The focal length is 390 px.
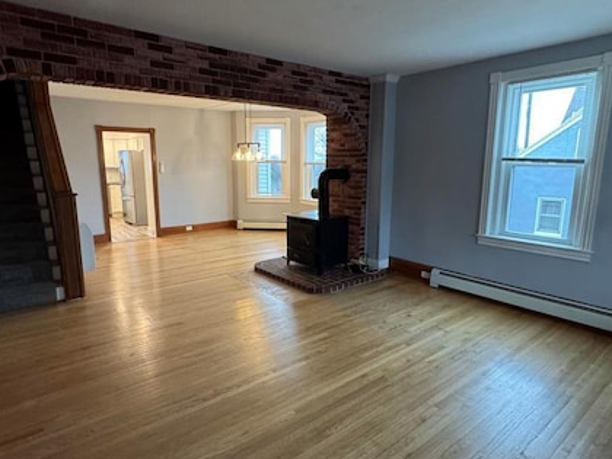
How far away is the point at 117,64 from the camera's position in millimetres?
2887

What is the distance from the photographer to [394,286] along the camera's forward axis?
14.6 ft

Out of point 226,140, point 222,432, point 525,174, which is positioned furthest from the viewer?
point 226,140

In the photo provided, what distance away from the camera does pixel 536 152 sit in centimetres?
364

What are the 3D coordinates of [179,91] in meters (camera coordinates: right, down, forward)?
(-1.05, -1.15, 3.22)

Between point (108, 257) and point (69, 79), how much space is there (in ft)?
11.8

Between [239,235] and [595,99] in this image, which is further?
[239,235]

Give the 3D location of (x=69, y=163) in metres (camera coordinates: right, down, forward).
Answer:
(-3.82, -1.06, 6.23)

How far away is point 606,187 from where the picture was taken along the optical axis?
3165mm

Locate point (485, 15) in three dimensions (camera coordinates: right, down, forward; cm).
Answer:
(120, -143, 262)

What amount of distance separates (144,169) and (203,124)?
55.6 inches

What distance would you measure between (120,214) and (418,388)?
9.20 m

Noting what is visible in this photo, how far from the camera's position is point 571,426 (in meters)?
2.14

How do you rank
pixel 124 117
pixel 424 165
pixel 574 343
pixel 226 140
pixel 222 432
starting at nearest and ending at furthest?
pixel 222 432 < pixel 574 343 < pixel 424 165 < pixel 124 117 < pixel 226 140

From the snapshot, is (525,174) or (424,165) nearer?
(525,174)

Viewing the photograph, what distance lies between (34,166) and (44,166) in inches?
27.0

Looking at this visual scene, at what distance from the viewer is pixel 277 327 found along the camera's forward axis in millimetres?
3346

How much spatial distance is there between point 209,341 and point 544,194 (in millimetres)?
3252

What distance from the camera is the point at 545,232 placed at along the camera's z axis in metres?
3.67

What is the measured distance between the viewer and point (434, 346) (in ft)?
9.97

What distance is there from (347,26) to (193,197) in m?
5.52

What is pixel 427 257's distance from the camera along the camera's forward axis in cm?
459

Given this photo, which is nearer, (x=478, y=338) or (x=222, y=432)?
(x=222, y=432)
